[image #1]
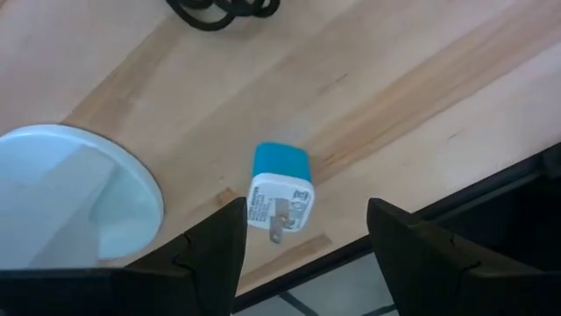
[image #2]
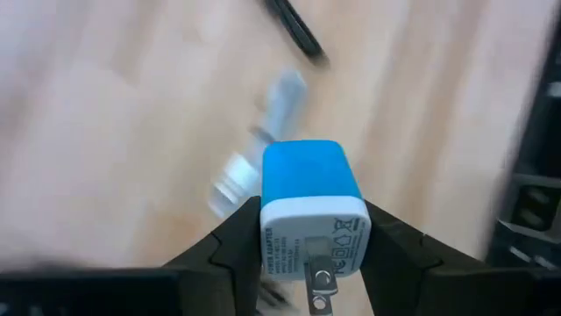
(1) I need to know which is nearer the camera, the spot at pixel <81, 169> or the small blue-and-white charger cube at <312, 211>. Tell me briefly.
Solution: The small blue-and-white charger cube at <312, 211>, by the look of it.
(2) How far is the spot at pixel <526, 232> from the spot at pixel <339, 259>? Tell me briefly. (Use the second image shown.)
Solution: They're about 367 mm apart.
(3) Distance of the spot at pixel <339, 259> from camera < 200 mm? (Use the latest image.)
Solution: yep
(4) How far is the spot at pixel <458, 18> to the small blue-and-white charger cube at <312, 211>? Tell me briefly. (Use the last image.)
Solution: Close to 337 mm.
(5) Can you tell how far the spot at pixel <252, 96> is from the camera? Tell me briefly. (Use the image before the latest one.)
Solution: Roughly 191 mm.
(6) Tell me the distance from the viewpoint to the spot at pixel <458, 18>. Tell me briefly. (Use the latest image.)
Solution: I'd estimate 306 mm.
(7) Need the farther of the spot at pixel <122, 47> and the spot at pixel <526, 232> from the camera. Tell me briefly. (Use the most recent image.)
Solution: Probably the spot at pixel <526, 232>.
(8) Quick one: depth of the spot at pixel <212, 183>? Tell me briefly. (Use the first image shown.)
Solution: 235 mm from the camera.
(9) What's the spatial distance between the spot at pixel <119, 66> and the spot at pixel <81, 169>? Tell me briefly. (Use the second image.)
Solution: Just about 86 mm.
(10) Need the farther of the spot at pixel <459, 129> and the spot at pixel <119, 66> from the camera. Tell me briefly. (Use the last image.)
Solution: The spot at pixel <459, 129> is deeper.
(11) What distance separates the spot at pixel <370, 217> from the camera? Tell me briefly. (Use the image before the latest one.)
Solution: 104 mm.
